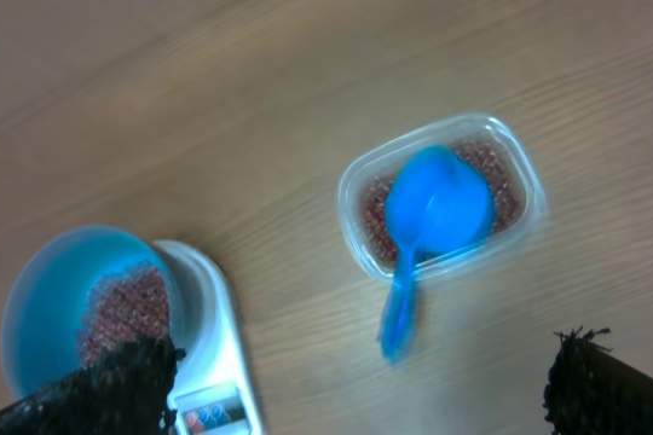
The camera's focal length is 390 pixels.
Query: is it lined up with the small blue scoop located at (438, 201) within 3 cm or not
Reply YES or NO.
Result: NO.
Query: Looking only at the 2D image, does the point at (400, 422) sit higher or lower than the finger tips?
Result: Lower.
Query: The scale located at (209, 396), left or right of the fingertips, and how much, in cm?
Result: Left 15.4 cm.
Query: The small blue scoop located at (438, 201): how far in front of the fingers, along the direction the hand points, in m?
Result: 0.204 m.
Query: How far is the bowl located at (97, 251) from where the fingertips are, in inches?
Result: 15.0 in.
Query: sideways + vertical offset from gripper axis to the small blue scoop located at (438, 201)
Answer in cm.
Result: Right 5.3 cm, down 4.3 cm.
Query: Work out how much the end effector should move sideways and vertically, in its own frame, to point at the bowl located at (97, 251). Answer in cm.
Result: Left 26.1 cm, down 11.6 cm.
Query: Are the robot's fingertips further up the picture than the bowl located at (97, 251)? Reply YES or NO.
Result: NO.
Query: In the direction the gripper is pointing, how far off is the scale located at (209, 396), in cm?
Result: 19.8 cm.
